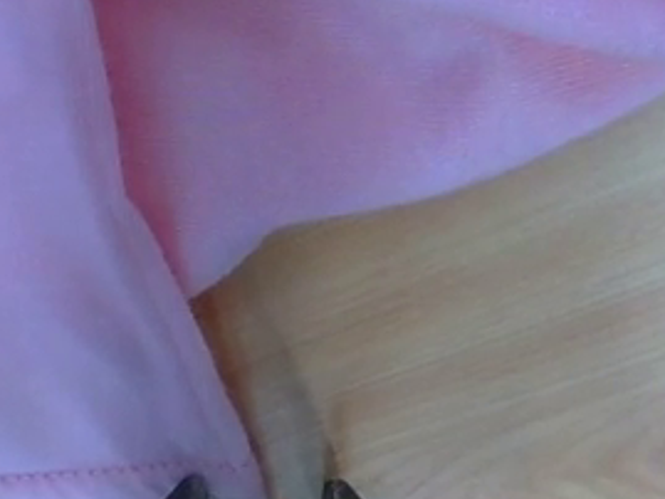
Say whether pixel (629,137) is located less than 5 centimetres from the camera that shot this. no
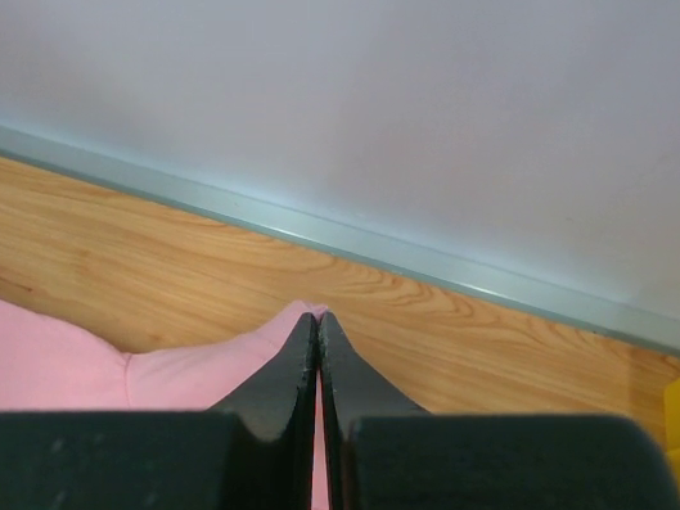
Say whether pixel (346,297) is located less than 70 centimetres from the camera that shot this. yes
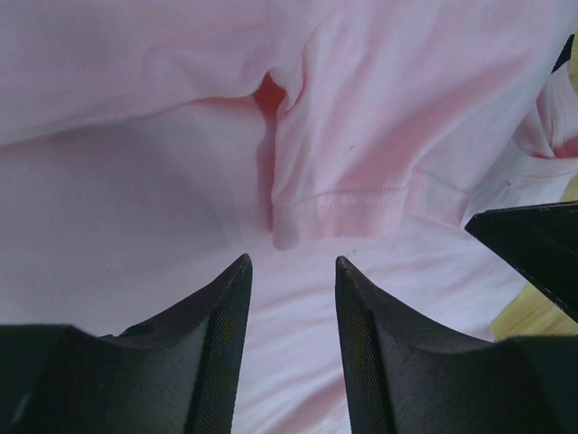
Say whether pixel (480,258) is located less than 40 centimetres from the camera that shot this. yes
